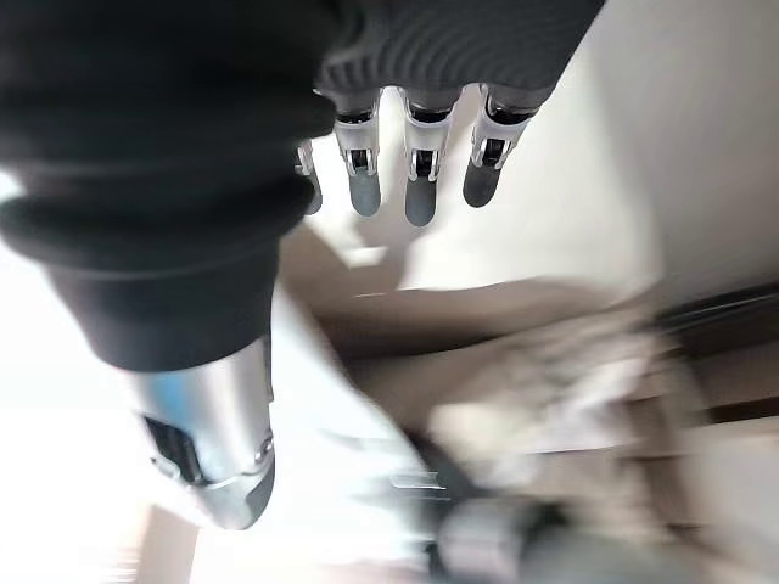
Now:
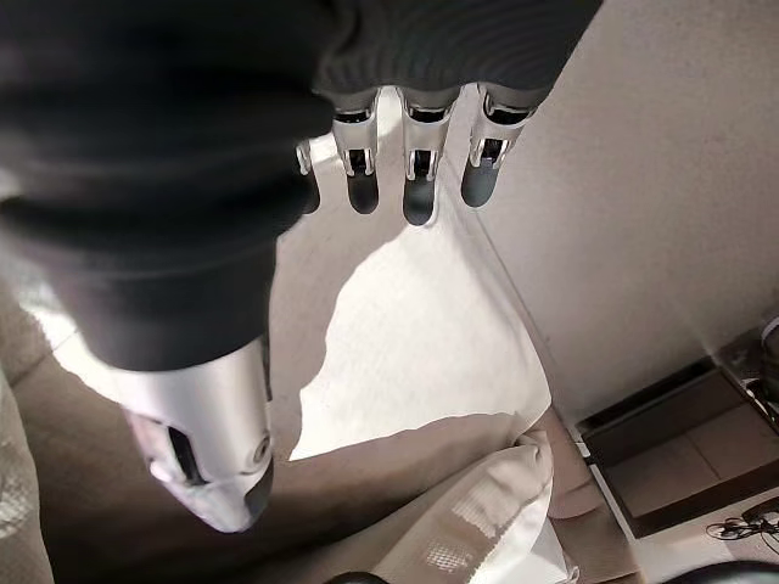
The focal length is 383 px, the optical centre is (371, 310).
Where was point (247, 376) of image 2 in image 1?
on the gripper
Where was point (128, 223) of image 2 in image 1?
on the gripper
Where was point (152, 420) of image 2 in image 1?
on the gripper
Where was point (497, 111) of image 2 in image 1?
on the gripper
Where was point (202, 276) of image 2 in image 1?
on the gripper
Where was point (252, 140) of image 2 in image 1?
on the gripper
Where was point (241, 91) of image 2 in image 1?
on the gripper
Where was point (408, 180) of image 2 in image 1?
on the gripper
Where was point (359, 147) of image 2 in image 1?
on the gripper
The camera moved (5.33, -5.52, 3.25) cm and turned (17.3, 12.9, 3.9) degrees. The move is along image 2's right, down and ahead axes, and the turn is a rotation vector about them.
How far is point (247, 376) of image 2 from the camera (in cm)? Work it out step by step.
Same point in image 1: it moves with the camera, so can't triangulate
Depth ≈ 9.2 cm
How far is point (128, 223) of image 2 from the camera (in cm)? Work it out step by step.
Same point in image 1: it moves with the camera, so can't triangulate
Depth ≈ 6.2 cm
